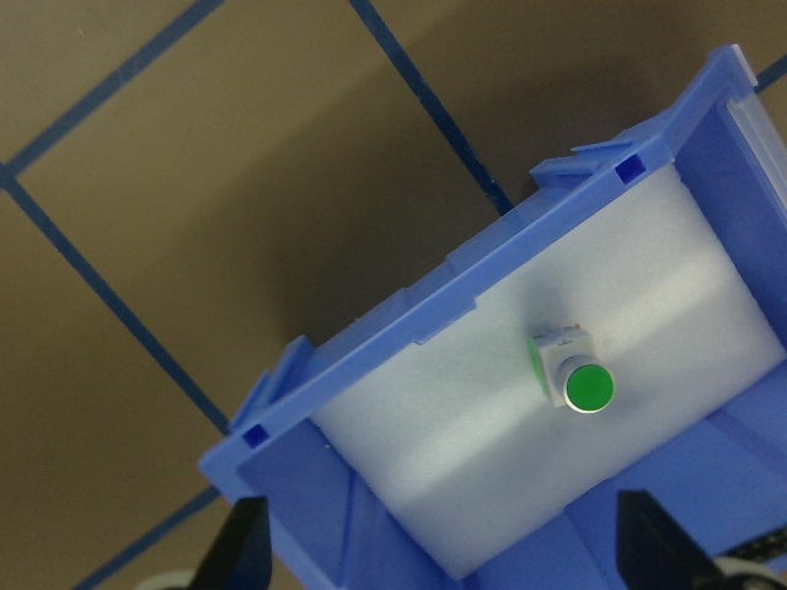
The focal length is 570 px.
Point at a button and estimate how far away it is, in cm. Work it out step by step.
Pixel: (578, 379)
Edge pixels: (571, 407), (606, 371)
Apparent size = √((606 - 571)² + (407 - 371)²) = 50 px
Physical size ≈ 2.8 cm
Depth = focal length · physical size / apparent size = 570 · 2.8 / 50 = 31.9 cm
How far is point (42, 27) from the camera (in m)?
0.34
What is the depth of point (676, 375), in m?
0.37
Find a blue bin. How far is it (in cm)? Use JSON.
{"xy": [407, 330], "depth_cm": 24.0}
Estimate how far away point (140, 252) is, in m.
0.36
